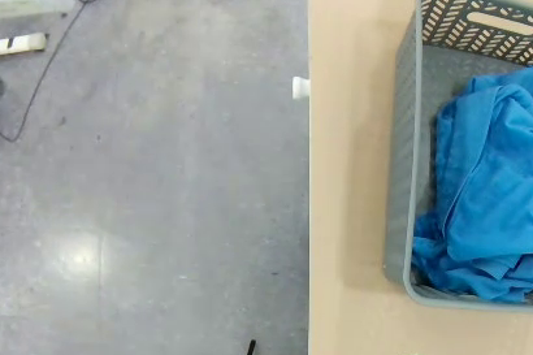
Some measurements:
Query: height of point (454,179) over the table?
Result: 4.3 centimeters
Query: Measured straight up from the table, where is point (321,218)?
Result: 0.0 centimeters
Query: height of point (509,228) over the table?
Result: 13.0 centimeters
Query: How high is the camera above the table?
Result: 50.5 centimeters
